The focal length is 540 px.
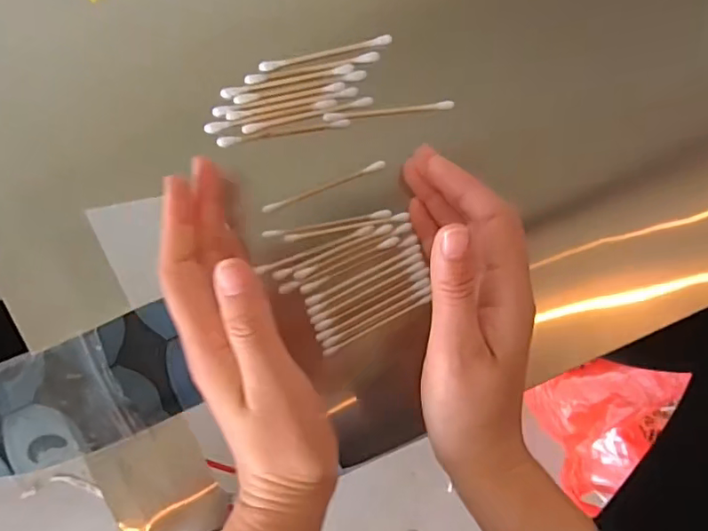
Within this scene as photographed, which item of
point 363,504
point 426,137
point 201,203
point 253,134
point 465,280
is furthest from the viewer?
point 363,504

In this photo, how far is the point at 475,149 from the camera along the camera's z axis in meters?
0.62

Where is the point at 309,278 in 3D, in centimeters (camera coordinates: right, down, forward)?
(-2.4, 0.7, 29.7)

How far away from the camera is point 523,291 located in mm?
238

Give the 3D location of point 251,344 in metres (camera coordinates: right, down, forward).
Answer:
(-0.040, 0.031, 0.213)

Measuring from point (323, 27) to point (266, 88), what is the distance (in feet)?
1.25

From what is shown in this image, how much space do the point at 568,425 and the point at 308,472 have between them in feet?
1.58

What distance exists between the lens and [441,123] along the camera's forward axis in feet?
2.04

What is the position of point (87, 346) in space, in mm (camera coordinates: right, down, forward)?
(-142, 43, 291)

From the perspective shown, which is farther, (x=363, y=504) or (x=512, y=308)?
(x=363, y=504)

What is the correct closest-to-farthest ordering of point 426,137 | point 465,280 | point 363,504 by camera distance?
1. point 465,280
2. point 426,137
3. point 363,504

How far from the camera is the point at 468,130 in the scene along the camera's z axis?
61.4 cm

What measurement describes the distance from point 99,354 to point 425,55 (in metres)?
0.48

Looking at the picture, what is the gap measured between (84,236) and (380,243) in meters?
0.16

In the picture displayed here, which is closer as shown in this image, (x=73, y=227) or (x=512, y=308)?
(x=512, y=308)

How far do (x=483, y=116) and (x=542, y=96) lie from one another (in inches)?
2.59

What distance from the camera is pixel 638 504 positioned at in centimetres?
35.6

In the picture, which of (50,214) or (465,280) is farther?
(50,214)

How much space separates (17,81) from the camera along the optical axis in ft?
1.39

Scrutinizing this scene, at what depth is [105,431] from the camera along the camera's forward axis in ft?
0.97

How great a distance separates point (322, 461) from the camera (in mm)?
233

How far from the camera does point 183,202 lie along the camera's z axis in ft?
0.82
